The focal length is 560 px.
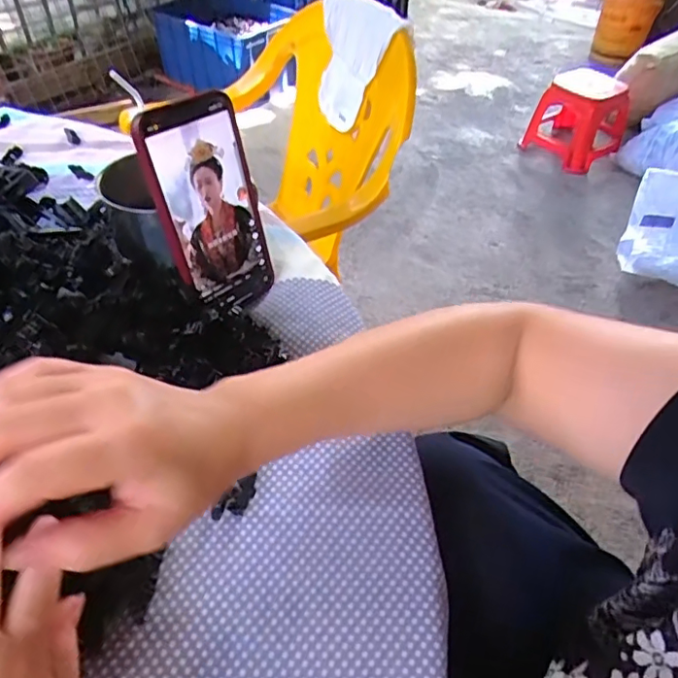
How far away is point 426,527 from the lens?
13.40 inches

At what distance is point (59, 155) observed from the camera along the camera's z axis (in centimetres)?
58.3

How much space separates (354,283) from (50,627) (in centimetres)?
127.4

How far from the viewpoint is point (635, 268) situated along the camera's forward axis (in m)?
1.77

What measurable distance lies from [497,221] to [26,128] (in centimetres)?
142.7

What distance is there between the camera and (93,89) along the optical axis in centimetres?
179.3

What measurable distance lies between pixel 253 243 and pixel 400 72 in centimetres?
40.9

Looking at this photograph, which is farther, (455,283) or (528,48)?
(528,48)

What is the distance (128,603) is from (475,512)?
256 mm

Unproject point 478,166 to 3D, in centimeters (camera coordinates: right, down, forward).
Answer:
(45.7, -56.6, 183.2)

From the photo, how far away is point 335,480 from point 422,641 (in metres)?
0.10

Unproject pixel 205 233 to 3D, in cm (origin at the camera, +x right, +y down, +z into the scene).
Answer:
(-9.8, -7.7, 40.8)

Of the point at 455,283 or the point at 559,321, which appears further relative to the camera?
the point at 455,283

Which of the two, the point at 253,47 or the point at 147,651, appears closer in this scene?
the point at 147,651

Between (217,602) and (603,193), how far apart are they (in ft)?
6.94

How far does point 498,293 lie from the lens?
1665 millimetres

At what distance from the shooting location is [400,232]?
1.62m

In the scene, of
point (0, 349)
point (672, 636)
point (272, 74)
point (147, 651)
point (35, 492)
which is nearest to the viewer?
point (35, 492)

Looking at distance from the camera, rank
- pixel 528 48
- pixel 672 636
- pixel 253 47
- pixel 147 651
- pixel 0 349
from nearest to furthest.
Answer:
pixel 672 636 < pixel 147 651 < pixel 0 349 < pixel 253 47 < pixel 528 48

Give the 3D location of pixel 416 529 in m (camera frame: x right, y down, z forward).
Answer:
(0.047, 0.116, 0.338)

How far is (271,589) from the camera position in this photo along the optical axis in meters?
0.31

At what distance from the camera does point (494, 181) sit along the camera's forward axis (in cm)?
183.8

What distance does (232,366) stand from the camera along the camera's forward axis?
39.1 centimetres
